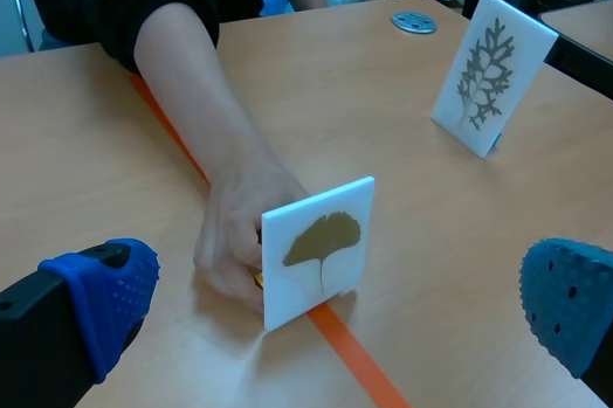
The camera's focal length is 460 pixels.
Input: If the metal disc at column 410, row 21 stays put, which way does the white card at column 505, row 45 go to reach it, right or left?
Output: left
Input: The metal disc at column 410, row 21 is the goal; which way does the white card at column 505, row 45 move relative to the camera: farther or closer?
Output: farther
